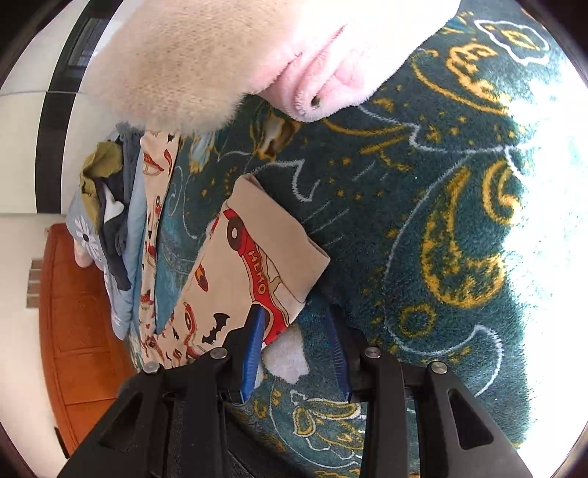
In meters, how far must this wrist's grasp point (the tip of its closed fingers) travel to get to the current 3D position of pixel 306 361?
0.04

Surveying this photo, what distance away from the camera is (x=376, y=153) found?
0.339 ft

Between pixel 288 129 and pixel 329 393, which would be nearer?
pixel 329 393

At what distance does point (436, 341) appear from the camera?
0.08 m

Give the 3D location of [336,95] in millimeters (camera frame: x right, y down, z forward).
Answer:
(23, -83, 97)

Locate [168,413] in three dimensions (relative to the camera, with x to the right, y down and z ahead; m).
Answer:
(-0.043, 0.055, 0.054)

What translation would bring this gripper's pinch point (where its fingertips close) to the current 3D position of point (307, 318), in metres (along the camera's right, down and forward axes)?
(0.008, 0.004, 0.007)

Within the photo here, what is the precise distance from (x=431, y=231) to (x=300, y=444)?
7.46 inches

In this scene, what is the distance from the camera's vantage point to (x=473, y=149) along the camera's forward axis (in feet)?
0.23

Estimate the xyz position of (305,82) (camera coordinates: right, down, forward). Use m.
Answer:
(0.007, -0.085, 0.089)

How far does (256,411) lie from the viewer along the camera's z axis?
179mm

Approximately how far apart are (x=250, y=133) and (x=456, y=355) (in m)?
0.21

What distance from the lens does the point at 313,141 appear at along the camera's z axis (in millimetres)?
131

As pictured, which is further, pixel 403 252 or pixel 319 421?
pixel 319 421

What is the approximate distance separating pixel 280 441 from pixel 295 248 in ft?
0.59

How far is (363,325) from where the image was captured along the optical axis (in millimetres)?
111

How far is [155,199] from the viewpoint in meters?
0.39

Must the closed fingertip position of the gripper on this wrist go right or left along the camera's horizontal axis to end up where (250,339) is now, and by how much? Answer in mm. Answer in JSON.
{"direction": "left", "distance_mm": 18}

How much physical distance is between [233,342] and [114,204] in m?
0.53

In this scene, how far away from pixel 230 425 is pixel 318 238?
0.22 meters

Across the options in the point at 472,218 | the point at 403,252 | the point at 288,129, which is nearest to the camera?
the point at 472,218

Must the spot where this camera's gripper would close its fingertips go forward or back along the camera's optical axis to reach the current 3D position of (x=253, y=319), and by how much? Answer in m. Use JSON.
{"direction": "back", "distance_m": 0.027}

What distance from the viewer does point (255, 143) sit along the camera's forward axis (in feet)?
0.56

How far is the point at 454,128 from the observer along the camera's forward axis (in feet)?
0.24

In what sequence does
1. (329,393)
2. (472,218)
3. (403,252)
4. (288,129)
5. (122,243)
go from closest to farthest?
1. (472,218)
2. (403,252)
3. (329,393)
4. (288,129)
5. (122,243)

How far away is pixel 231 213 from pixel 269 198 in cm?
4.4

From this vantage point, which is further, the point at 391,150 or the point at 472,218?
the point at 391,150
